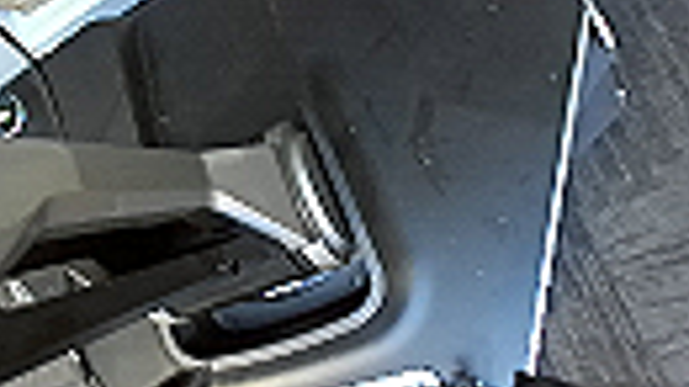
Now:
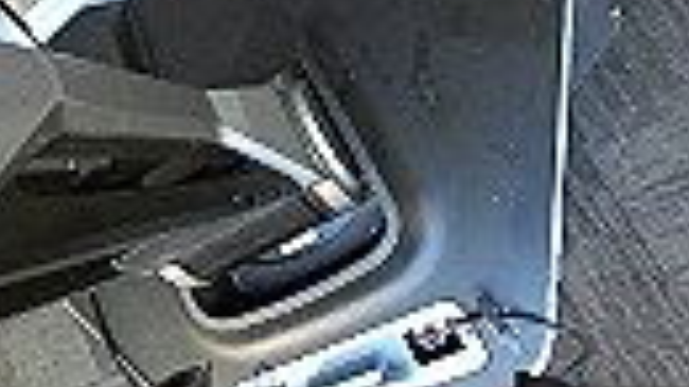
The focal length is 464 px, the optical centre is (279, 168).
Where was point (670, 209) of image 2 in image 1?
[656, 280]
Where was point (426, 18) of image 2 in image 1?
[432, 81]
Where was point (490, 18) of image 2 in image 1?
[495, 90]
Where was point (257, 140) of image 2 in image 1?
[247, 204]
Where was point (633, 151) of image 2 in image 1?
[624, 219]
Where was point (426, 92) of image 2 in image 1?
[424, 157]
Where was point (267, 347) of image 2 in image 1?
out of view
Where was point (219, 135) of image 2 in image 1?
[211, 199]
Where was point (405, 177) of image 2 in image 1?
[394, 241]
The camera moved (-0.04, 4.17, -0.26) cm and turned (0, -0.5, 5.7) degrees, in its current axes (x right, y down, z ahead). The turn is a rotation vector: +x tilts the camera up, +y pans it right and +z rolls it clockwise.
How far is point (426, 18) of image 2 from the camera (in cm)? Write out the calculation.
In image 1: (432, 81)
Lens distortion: small
With the camera's turn undone = (432, 81) rotated by (0, 0.5, -5.7) degrees = (427, 66)
Disparity in y = 66 - 18 = 48 px
Pixels from centre = 66 - 168 = -102 px
Depth = (focal length * move down - pixels from centre * move ahead) / disparity = (464 * 4.17 - (-102) * (-0.26)) / 48 = (1934.88 - 26.52) / 48 = 1908.36 / 48 = 39.8 cm
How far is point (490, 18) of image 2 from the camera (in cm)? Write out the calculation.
In image 1: (495, 90)
Lens distortion: small
With the camera's turn undone = (495, 90) rotated by (0, 0.5, -5.7) degrees = (491, 68)
Disparity in y = 68 - 18 = 50 px
Pixels from centre = 68 - 168 = -100 px
Depth = (focal length * move down - pixels from centre * move ahead) / disparity = (464 * 4.17 - (-100) * (-0.26)) / 50 = (1934.88 - 26) / 50 = 1908.88 / 50 = 38.2 cm
